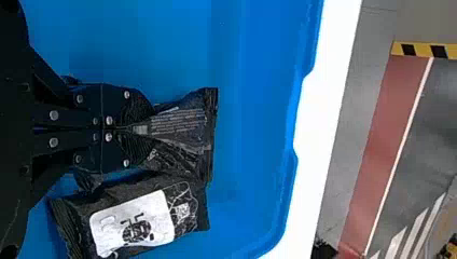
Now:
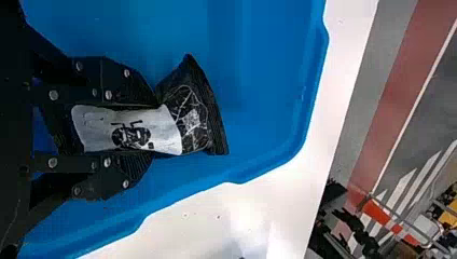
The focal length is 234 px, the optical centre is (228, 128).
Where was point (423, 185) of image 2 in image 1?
[416, 245]
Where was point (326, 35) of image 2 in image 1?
[296, 158]
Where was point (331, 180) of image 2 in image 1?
[321, 242]
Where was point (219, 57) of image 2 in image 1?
[215, 161]
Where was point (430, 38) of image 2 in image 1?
[400, 104]
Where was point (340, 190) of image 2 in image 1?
[330, 253]
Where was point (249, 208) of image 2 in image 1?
out of view
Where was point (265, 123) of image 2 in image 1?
[252, 215]
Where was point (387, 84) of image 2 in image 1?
[367, 144]
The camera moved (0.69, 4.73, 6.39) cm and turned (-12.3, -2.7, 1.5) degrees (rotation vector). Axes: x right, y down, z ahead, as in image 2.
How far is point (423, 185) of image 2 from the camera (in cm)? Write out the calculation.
In image 1: (416, 245)
Lens distortion: small
Corrected for the turn = (416, 245) rotated by (12.3, 2.7, -1.5) degrees = (421, 186)
Shift in x = 421 - 423 = -2 px, too small to triangulate
Estimated depth: about 521.5 cm
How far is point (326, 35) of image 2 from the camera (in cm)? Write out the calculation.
In image 1: (296, 158)
Lens distortion: small
Corrected for the turn = (296, 158) rotated by (12.3, 2.7, -1.5) degrees = (308, 106)
Shift in y = 106 - 35 = 71 px
Pixels from centre = 106 - 128 = -22 px
Depth = (focal length * move down - pixels from centre * move ahead) / shift = (234 * 4.73 - (-22) * 6.39) / 71 = (1106.82 - (-140.58)) / 71 = 1247.4 / 71 = 17.6 cm
